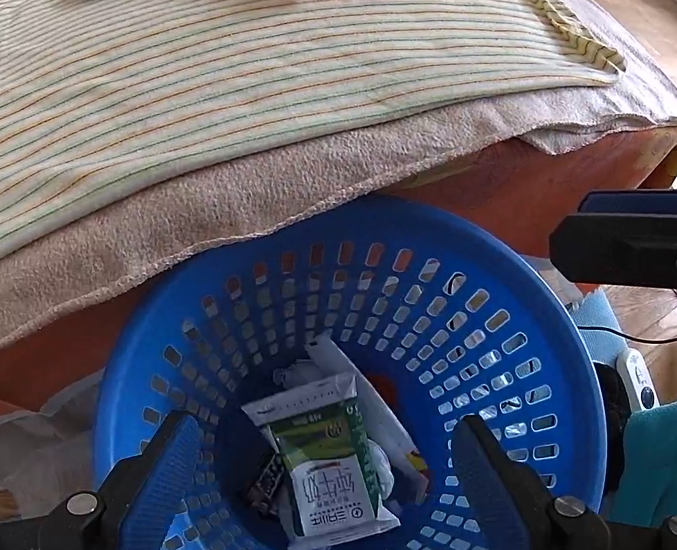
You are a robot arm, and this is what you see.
Prompt: Find the distance between the spot at pixel column 319, row 332 and the spot at pixel column 528, row 454. (Unit: cm)
Response: It comes to 20.2 cm.

Prompt: the depth at the spot at pixel column 319, row 332? (Unit: cm)
Response: The camera is 36.7 cm from the spot at pixel column 319, row 332.

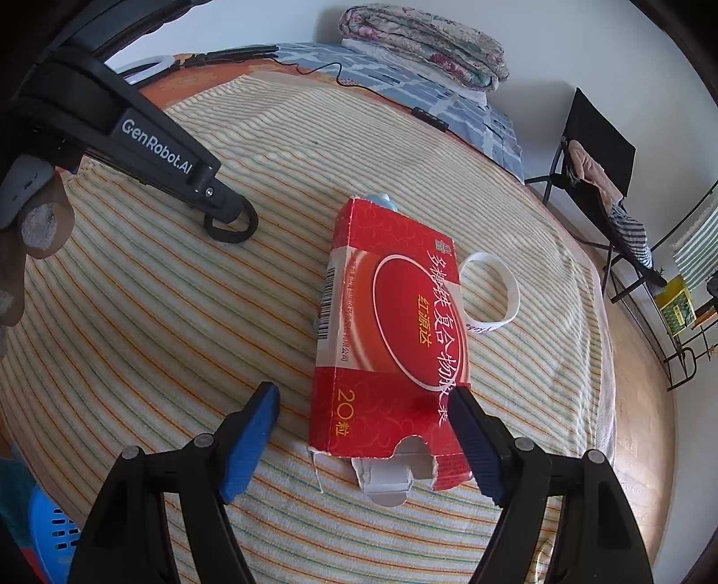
Prompt: Find the distance between the spot at pixel column 391, row 484 and the spot at pixel column 171, row 263. (Unit: cm)
Response: It comes to 16.8 cm.

Prompt: the depth at the spot at pixel column 262, row 284? (Unit: cm)
Response: The camera is 14.3 cm from the spot at pixel column 262, row 284.

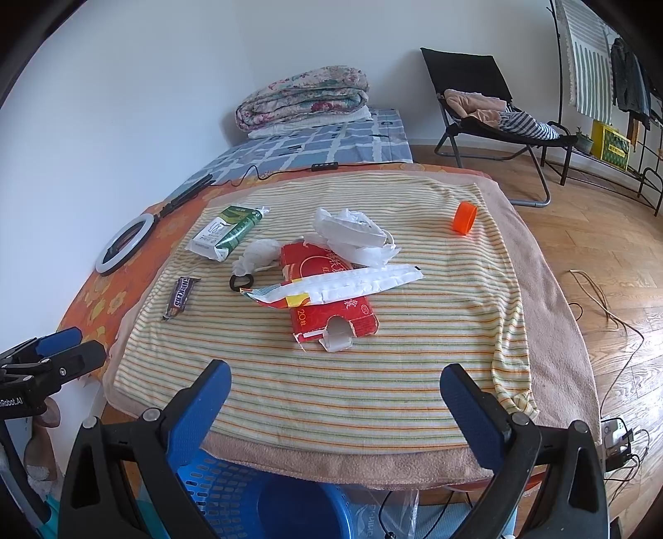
Prompt: Find the distance between the spot at pixel column 427, row 377 and the spot at pixel column 408, row 270. (Unit: cm)
Response: It comes to 12.5 cm.

Prompt: the depth at the spot at pixel column 146, row 281? (Unit: cm)
Response: The camera is 42.6 cm from the spot at pixel column 146, row 281.

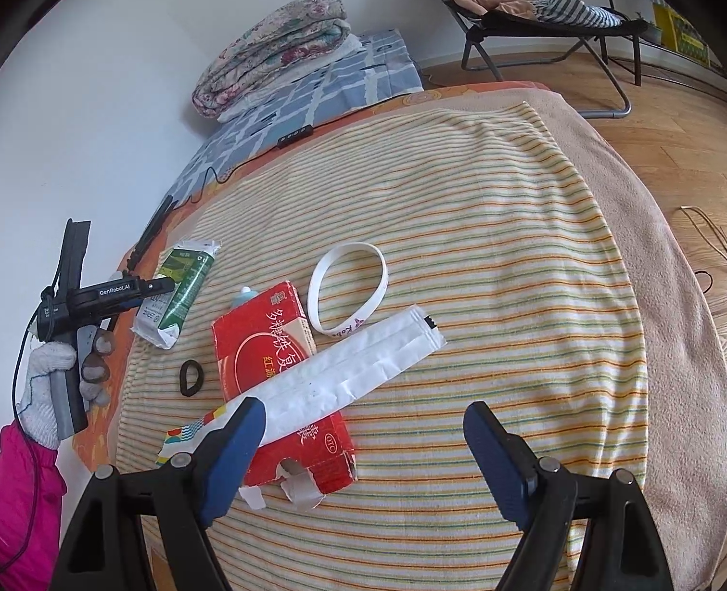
Prompt: Find the distance between the spot at pixel column 445, row 483 and the spot at pixel column 438, row 283. (Unit: cm)
Response: It comes to 12.4 cm.

Prompt: the depth at the spot at pixel column 140, row 456? (Unit: cm)
Response: The camera is 23.5 cm from the spot at pixel column 140, row 456.

